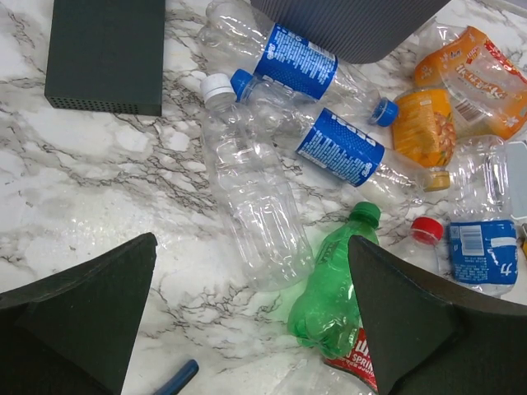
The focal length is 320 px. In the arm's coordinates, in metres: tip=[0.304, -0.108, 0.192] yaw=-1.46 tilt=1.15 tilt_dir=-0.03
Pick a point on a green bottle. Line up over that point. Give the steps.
Green bottle: pixel (324, 317)
Spot straight below the gripper: (207, 264)
Offset right in the image ≈ 0.092 m
Offset up in the image ≈ -0.045 m
Image right, in the arm's axes = (cos(yaw), sin(yaw)) = (cos(-1.46), sin(-1.46)) = (0.111, -0.994)
Image up, in the arm's axes = (-sin(yaw), cos(yaw)) = (0.994, 0.111)
Move = offset right × image right + offset up × image up = 0.092 × (0.111, -0.994) + (-0.045) × (0.994, 0.111) = (-0.035, -0.096) m
New position = tip + move = (0.304, -0.108) + (-0.035, -0.096) = (0.269, -0.204) m
Distance to move = √((-0.035)² + (-0.096)²) = 0.102 m
Lined up before the move (within 0.02 m)? 0.102 ≥ 0.02, so no
